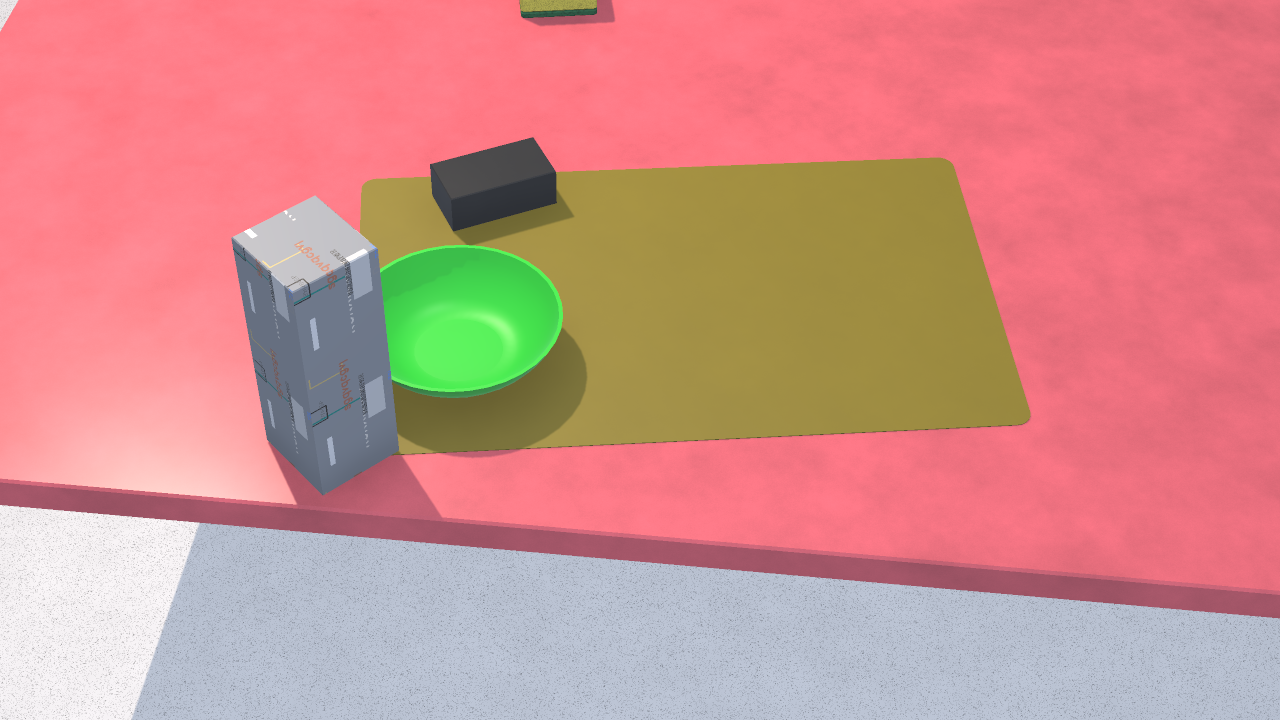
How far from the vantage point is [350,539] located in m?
2.195

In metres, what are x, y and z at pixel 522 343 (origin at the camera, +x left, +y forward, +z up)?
(0.090, 1.454, 0.013)

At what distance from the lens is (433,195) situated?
158.4cm

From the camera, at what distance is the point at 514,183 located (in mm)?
1549

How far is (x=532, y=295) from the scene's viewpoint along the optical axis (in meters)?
1.468

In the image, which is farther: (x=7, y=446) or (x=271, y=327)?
(x=7, y=446)

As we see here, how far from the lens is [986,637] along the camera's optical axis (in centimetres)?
211.1

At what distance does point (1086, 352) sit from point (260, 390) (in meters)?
0.625

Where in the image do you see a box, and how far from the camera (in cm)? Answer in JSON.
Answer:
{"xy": [493, 183], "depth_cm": 154.7}

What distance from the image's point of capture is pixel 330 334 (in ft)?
4.138

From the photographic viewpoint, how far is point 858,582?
2.162 m

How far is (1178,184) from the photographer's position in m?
1.617

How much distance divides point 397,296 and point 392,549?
0.769 metres

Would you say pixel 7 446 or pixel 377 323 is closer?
pixel 377 323

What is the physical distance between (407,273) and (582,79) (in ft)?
1.059

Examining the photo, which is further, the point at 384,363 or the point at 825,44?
the point at 825,44

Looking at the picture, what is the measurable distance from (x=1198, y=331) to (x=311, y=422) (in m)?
0.689

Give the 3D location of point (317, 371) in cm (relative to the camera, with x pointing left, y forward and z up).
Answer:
(21.5, 127.3, -0.8)
